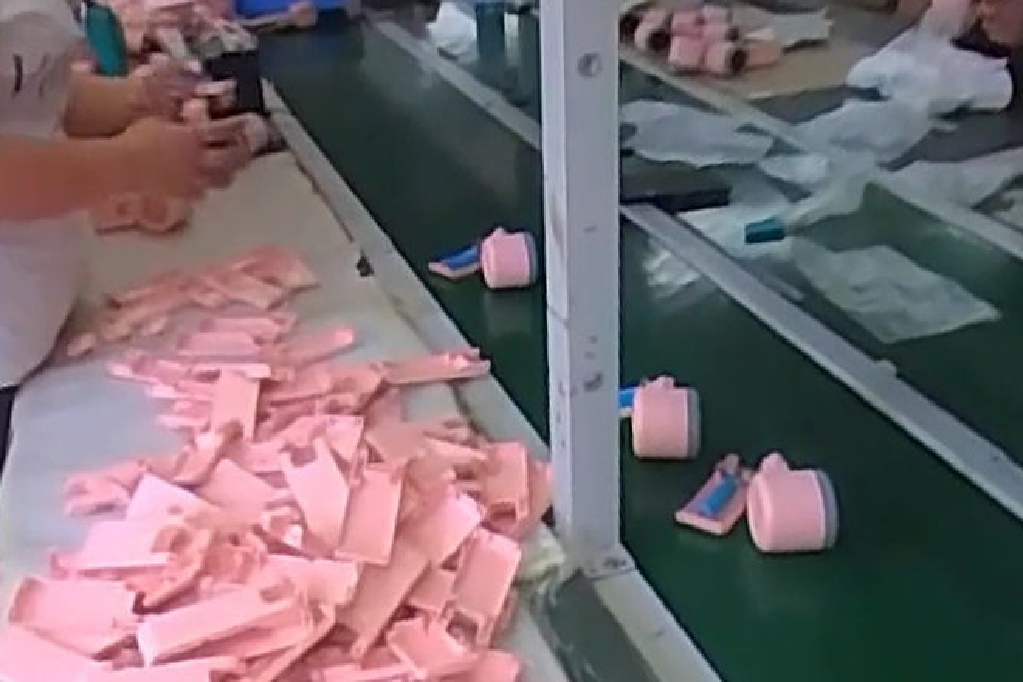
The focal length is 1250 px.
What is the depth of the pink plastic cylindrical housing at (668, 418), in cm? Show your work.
Edge pixels: (664, 376), (664, 459)
Real span: about 7.1 cm
Span in the image = 459 - 376 = 83 px
Distance = focal length * real span / span in the image = 1250 * 7.1 / 83 = 106.9 cm
